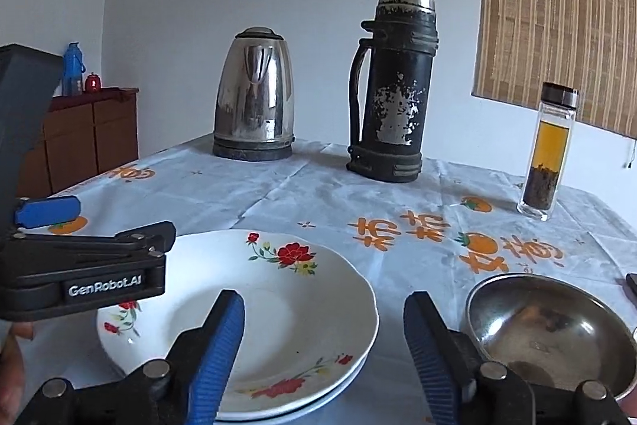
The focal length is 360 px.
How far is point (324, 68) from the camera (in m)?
1.859
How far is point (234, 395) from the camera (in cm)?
16.2
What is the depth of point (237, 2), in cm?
185.9
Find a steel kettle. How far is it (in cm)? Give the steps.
Position in the image: (253, 100)
Edge pixels: (218, 91), (293, 96)
Size in pixels = sqrt((293 - 218)^2 + (96 - 91)^2) = 75 px
True size ≈ 14.5 cm
Distance from the camera = focal length * true size / size in pixels = 360 * 14.5 / 75 = 69.6 cm
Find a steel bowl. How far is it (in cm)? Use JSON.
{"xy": [559, 337], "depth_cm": 20.1}
